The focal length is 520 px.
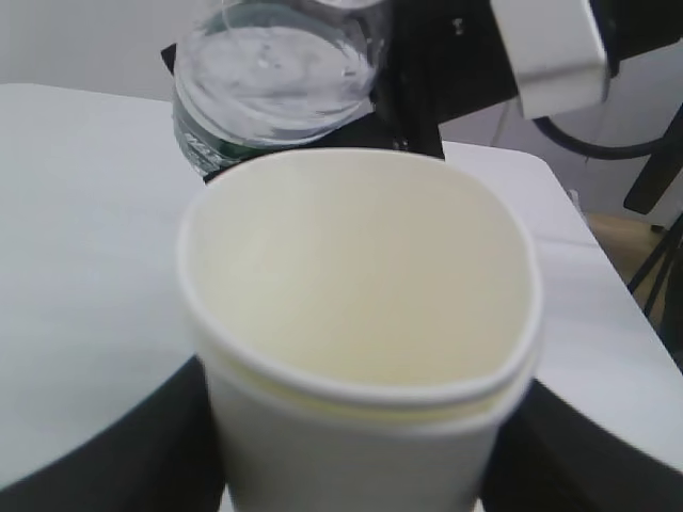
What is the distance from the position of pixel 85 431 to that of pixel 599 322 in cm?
28.6

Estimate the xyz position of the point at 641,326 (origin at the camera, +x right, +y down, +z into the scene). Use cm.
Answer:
(18.6, 5.5, 32.7)

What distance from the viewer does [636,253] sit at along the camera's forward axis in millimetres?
1646

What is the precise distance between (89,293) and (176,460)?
23.9 centimetres

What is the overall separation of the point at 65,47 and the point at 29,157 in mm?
304

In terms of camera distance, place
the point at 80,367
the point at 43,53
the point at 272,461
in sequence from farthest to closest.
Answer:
the point at 43,53
the point at 80,367
the point at 272,461

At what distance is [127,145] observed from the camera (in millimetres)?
450

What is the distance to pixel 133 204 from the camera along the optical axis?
0.374 metres

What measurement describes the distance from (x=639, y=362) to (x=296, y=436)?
292 millimetres

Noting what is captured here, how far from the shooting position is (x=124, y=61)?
707 millimetres

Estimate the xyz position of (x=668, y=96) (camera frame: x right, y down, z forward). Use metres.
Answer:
(0.979, -0.426, 1.587)

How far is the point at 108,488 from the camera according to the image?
0.215ft

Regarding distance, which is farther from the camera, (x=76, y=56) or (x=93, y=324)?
(x=76, y=56)

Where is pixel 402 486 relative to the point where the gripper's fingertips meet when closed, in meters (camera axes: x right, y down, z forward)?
(0.006, 0.003, -0.046)

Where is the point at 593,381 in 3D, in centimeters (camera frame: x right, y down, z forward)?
(13.4, 7.6, 28.2)

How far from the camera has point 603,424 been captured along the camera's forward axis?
25.9cm

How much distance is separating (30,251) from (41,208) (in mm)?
51

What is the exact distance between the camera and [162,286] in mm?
303

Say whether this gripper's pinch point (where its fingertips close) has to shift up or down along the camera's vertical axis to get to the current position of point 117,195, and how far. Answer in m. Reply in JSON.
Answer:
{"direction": "up", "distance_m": 0.063}

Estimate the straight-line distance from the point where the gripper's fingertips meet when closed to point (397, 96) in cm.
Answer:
11.2

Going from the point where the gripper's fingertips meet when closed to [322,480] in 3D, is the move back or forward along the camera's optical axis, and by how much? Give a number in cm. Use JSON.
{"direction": "back", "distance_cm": 4.6}

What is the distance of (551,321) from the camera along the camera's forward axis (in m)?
0.321

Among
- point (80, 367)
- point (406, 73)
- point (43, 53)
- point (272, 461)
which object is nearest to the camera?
point (272, 461)

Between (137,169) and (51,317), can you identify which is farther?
(137,169)

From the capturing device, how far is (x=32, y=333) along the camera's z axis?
0.261 meters

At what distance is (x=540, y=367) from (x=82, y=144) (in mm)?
388
